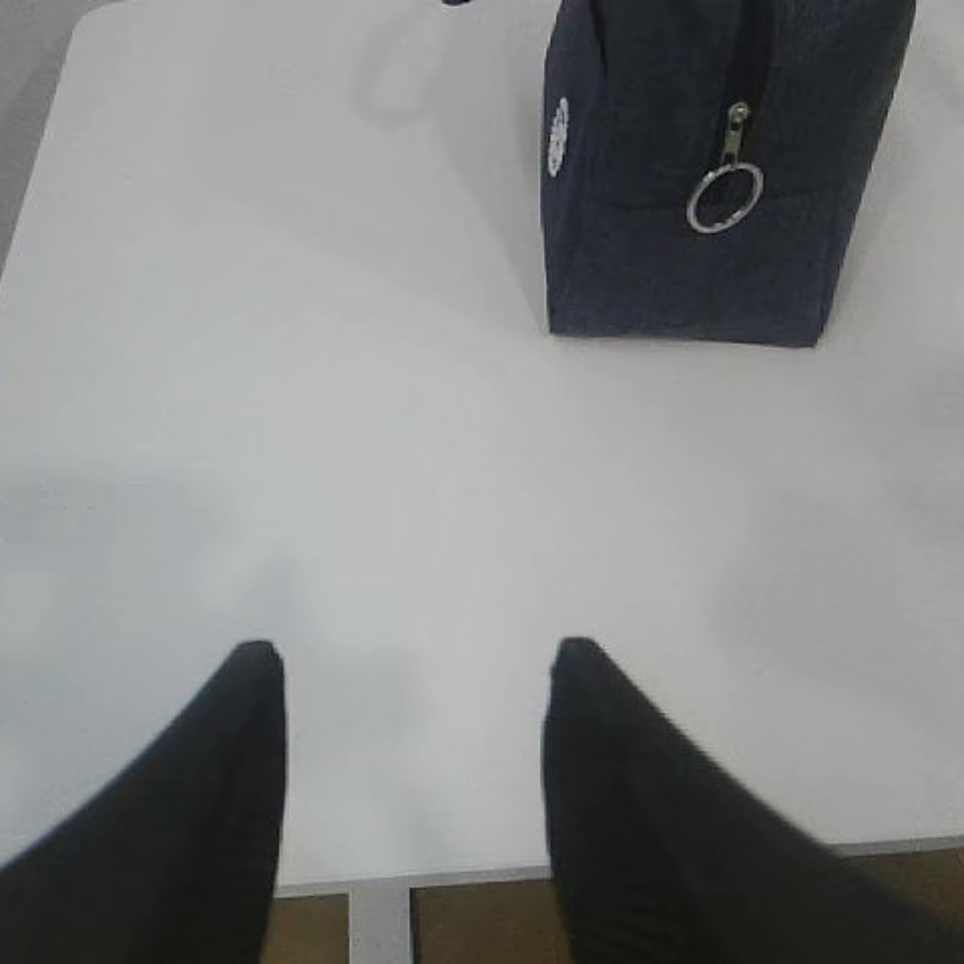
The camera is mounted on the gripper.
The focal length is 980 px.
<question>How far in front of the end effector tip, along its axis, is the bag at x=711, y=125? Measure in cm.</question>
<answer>28.7 centimeters</answer>
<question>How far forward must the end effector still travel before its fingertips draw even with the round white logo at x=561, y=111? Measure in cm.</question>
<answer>37.2 centimeters</answer>
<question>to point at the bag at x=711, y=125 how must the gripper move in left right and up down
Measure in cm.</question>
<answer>11.3 centimeters right and 5.6 centimeters up</answer>
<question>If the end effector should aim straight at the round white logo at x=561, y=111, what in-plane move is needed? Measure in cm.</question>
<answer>7.0 centimeters right and 5.8 centimeters up</answer>
